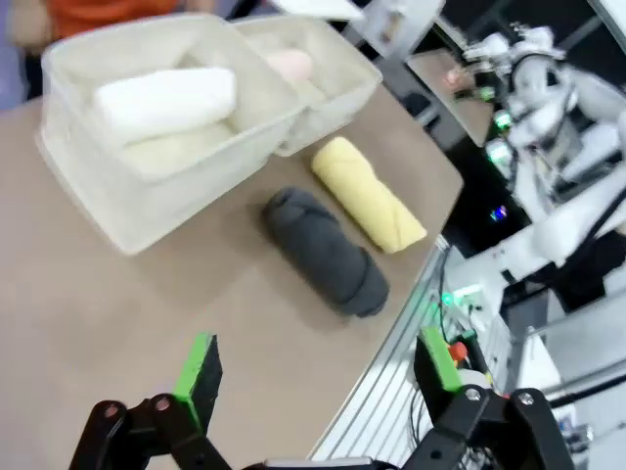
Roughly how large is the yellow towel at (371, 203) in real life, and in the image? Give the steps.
Real span ≈ 21.3 cm
Opposite edges: (323, 147), (408, 245)
Span in pixels = √((408 − 323)² + (245 − 147)²) = 130 px
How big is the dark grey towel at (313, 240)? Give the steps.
Real span ≈ 20.3 cm
Opposite edges: (274, 197), (378, 311)
Span in pixels = √((378 − 274)² + (311 − 197)²) = 154 px
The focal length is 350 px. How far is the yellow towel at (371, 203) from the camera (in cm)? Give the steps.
Distance from the camera = focal length × real span / span in pixels = 350 × 21.3 / 130 = 57.3 cm
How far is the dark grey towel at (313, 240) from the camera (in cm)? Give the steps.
Distance from the camera = focal length × real span / span in pixels = 350 × 20.3 / 154 = 46.1 cm
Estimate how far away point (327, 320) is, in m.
0.480
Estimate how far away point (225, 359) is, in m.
0.374
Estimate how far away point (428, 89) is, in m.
1.596
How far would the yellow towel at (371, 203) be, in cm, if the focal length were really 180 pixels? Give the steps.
Distance from the camera = focal length × real span / span in pixels = 180 × 21.3 / 130 = 29.5 cm
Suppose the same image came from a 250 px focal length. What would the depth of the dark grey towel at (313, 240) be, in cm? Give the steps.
Distance from the camera = focal length × real span / span in pixels = 250 × 20.3 / 154 = 33.0 cm
